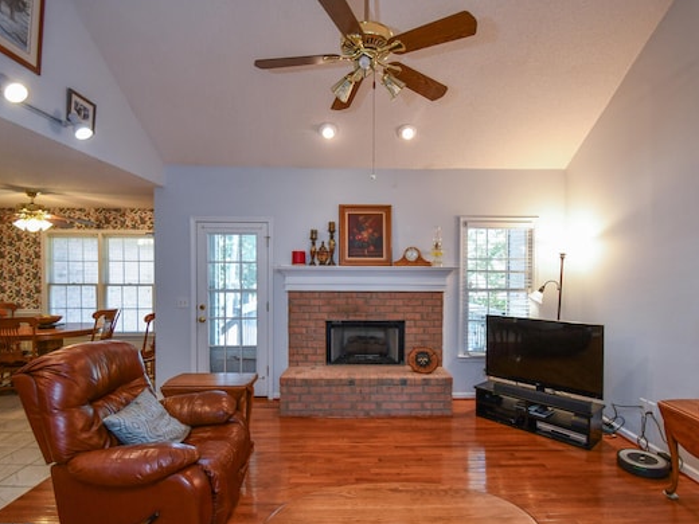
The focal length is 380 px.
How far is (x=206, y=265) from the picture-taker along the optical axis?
4.51m

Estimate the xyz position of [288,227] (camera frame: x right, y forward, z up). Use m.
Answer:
(-0.68, 4.46, 0.39)

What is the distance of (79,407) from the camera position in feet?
6.77

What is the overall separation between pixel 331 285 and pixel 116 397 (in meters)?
2.34

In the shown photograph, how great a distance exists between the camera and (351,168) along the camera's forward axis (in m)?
4.42

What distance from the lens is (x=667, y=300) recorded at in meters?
2.73

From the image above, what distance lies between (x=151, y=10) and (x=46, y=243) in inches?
188

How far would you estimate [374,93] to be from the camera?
3526 millimetres

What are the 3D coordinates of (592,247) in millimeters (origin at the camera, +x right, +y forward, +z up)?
(2458, 3707, 141)

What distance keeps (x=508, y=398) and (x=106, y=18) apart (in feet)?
15.2

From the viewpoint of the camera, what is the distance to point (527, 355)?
358 centimetres

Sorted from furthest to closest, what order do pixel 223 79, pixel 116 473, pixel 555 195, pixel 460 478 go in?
pixel 555 195 > pixel 223 79 > pixel 460 478 > pixel 116 473

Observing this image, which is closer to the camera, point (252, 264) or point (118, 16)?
point (118, 16)

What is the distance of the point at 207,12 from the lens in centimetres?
295

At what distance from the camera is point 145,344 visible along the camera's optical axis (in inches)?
208

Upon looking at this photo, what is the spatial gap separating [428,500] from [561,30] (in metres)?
3.37

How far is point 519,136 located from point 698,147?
163 centimetres

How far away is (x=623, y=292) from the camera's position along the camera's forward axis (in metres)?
3.23

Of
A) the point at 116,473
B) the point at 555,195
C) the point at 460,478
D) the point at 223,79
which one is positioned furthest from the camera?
the point at 555,195

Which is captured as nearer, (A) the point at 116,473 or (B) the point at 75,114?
(A) the point at 116,473

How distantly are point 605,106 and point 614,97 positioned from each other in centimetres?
14

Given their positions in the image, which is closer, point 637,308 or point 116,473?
point 116,473

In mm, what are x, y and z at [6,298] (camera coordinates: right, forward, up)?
(-5005, 6033, -548)
